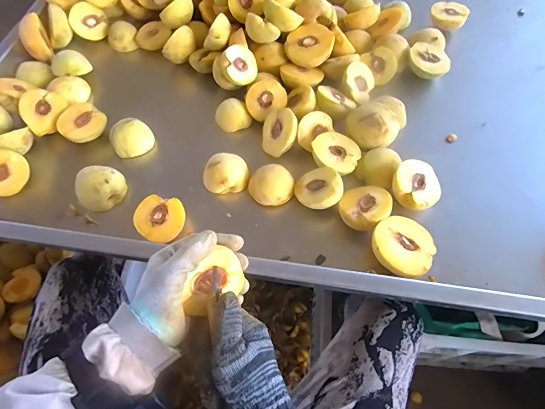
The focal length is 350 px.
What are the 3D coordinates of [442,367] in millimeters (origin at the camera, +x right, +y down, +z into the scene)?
(340, 327, 703)

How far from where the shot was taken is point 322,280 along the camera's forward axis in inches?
15.63

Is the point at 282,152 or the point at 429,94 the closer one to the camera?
the point at 282,152

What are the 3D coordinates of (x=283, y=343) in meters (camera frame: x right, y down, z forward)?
(0.024, 0.295, 0.745)

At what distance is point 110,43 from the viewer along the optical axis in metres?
0.682

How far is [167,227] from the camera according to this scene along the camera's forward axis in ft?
1.515

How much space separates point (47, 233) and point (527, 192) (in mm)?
665

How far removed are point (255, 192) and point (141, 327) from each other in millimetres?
242

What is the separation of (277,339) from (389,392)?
39.0 cm

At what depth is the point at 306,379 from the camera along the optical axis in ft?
1.429

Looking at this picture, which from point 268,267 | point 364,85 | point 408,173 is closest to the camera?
point 268,267

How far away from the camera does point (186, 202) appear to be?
510 millimetres

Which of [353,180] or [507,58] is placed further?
[507,58]

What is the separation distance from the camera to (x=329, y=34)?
0.585 m

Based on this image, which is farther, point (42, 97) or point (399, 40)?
point (399, 40)

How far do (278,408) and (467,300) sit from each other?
0.778ft

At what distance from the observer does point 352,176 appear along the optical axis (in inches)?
20.77

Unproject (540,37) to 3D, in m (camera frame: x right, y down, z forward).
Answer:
(0.527, -0.327, 0.689)

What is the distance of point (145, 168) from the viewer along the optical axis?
54.9 cm

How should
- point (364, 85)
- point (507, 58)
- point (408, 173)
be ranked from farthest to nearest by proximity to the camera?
1. point (507, 58)
2. point (364, 85)
3. point (408, 173)

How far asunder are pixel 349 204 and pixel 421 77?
31.9cm

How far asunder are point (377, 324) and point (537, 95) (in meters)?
0.518

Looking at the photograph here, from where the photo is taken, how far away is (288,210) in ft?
1.697
